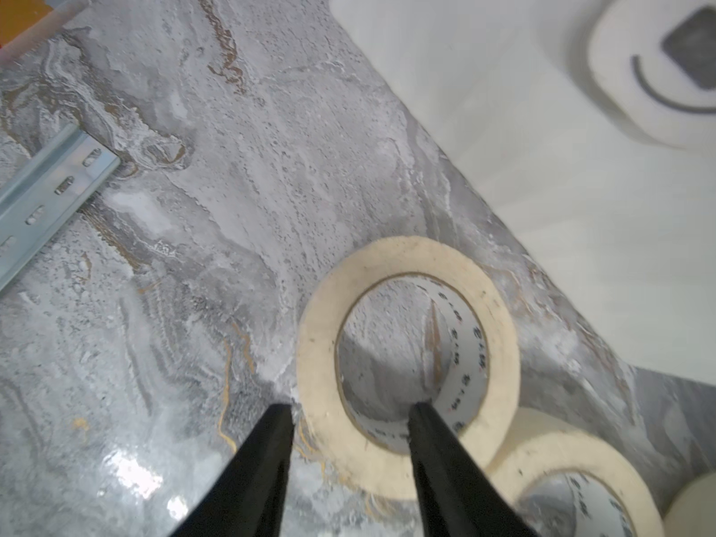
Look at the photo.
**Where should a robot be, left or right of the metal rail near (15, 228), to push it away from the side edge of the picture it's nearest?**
left

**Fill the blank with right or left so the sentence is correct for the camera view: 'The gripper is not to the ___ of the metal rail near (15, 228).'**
left

